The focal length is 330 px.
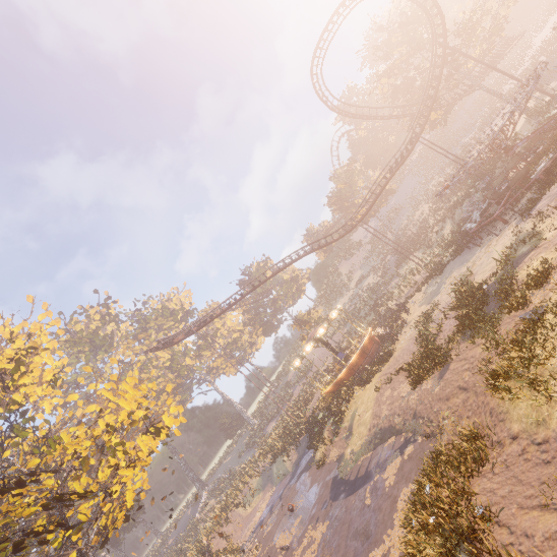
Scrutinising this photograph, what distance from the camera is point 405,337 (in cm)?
2344

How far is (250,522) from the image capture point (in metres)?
29.2

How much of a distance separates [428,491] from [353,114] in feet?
129

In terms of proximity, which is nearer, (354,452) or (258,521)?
(354,452)

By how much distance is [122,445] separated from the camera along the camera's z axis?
1422 cm

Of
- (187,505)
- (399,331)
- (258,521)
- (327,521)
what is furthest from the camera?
(187,505)

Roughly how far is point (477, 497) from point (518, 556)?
1909mm

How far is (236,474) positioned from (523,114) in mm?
60235

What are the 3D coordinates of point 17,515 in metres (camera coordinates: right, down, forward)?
(-9.52, 8.62, 12.03)

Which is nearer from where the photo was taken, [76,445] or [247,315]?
[76,445]

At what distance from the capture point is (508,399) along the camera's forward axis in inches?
336

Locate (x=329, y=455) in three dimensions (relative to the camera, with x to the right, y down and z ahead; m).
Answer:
(3.31, 11.44, 21.74)

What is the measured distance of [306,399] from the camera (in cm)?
3844

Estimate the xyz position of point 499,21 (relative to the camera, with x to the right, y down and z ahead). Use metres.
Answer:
(24.69, -28.75, 35.70)

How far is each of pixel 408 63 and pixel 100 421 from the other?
4758 cm

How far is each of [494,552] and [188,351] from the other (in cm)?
5611

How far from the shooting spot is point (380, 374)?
22505 mm

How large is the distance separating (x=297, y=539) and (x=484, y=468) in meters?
13.4

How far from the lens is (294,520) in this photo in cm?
1991

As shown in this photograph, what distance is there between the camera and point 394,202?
243 feet

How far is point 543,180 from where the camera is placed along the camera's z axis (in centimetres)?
1712

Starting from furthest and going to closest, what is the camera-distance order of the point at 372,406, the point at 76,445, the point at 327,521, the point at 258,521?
the point at 258,521 → the point at 372,406 → the point at 327,521 → the point at 76,445

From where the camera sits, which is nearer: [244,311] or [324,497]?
[324,497]
